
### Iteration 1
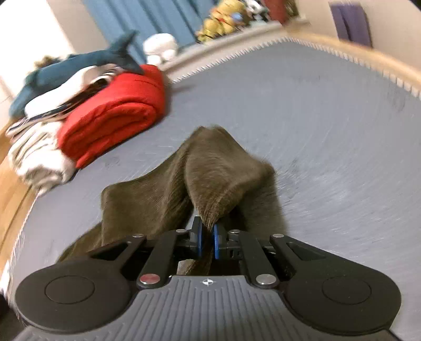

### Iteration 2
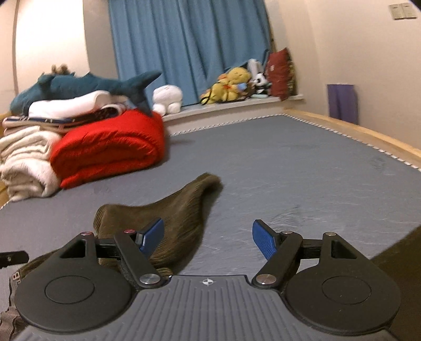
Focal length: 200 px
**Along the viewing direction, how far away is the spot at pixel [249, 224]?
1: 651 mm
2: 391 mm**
2: 391 mm

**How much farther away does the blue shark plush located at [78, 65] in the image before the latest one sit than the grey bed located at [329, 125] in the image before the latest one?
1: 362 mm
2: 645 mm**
1: 362 mm

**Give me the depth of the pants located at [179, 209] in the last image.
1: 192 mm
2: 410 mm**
2: 410 mm

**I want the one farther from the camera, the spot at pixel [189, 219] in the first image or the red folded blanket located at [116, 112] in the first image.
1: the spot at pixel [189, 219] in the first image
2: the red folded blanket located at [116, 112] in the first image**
2: the red folded blanket located at [116, 112] in the first image

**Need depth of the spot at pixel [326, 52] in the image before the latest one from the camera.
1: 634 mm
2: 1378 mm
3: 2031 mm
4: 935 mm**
1: 634 mm

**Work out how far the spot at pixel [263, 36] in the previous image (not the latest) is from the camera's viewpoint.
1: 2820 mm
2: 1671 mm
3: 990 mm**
3: 990 mm

